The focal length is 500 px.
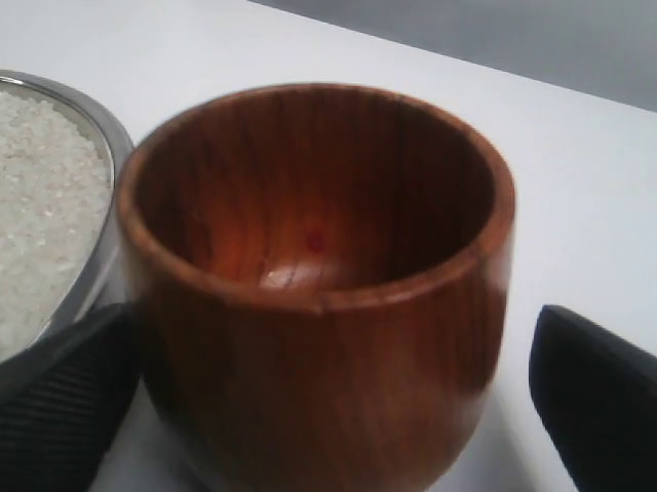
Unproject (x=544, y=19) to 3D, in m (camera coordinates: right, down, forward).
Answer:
(0.133, -0.127, 0.314)

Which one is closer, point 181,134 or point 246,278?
point 181,134

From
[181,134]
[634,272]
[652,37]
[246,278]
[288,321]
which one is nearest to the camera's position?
[288,321]

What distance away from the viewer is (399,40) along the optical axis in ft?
1.306

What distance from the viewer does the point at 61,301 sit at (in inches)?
4.90

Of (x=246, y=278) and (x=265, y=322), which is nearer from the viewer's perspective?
(x=265, y=322)

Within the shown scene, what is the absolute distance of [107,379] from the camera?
3.61 inches

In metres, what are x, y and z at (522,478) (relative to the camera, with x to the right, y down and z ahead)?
(0.048, 0.062, 0.125)

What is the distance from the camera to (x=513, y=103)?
0.917 feet

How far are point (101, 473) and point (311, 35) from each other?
0.986 feet

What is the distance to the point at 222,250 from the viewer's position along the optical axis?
11.9 cm

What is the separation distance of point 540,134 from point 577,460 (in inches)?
7.63

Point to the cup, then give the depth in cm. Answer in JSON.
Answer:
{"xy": [319, 306], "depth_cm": 6.5}

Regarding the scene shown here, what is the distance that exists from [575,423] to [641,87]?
0.873 ft

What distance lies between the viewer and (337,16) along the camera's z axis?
0.425 metres

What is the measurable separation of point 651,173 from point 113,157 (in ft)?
0.736

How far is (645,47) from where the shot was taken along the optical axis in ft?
0.924

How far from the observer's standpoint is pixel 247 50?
328mm
